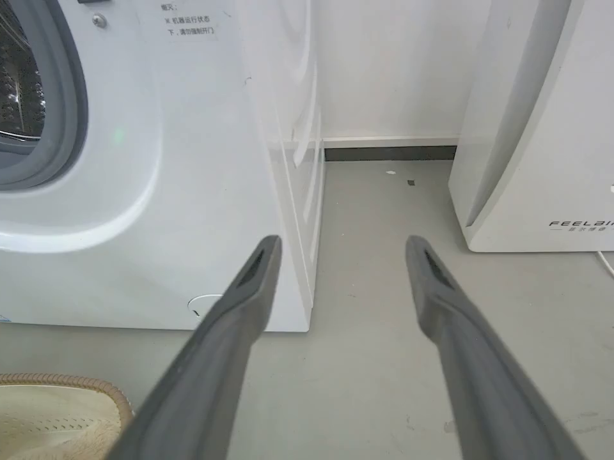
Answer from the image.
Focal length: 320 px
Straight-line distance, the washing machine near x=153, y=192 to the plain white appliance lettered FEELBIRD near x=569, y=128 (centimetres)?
Approximately 49.5 cm.
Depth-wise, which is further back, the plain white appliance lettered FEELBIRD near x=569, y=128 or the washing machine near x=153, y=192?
The plain white appliance lettered FEELBIRD.
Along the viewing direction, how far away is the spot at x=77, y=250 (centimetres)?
Approximately 39.2 cm.
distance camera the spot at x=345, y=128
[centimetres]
Approximately 82.6 cm.
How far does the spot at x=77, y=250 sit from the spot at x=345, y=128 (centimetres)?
Approximately 64.2 cm.
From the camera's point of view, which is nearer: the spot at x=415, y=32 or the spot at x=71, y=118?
The spot at x=71, y=118.
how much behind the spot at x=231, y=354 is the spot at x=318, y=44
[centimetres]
Approximately 61.0 cm.
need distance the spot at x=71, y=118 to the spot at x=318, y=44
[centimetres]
Approximately 55.6 cm.
